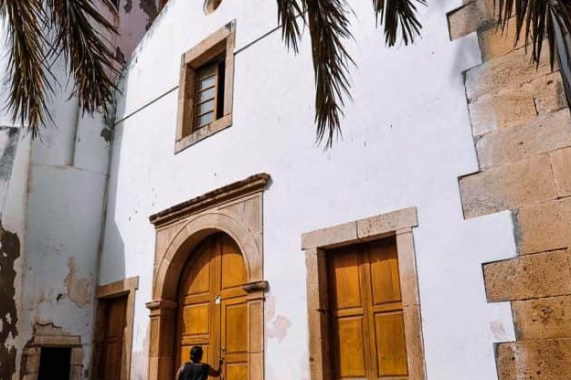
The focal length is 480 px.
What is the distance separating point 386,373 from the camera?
3.89 m

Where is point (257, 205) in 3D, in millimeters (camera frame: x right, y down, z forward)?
(-297, 184, 5188)

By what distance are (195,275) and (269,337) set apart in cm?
173

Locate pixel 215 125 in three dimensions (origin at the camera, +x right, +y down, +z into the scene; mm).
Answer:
(-874, -796, 6190)

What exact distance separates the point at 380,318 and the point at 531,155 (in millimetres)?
1805

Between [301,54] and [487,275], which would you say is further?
[301,54]

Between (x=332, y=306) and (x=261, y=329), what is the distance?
787 millimetres

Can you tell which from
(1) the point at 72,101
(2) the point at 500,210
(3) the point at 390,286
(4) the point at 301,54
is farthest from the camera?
(1) the point at 72,101

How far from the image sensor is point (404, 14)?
324 centimetres

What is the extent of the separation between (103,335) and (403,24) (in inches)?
233

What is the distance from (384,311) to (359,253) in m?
0.59

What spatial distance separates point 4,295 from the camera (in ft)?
20.7

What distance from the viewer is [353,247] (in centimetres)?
443

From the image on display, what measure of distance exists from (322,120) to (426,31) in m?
1.72

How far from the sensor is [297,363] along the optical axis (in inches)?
169

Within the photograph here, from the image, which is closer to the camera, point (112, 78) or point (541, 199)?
point (541, 199)

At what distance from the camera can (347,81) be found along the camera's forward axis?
476 centimetres

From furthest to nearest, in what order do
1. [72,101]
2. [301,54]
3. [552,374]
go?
[72,101], [301,54], [552,374]

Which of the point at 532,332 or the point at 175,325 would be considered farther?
the point at 175,325

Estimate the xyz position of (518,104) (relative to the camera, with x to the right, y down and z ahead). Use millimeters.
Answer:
(1801, -654, 3627)

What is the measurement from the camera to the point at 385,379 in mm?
3871

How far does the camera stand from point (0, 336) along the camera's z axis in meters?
6.11

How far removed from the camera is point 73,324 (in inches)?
270
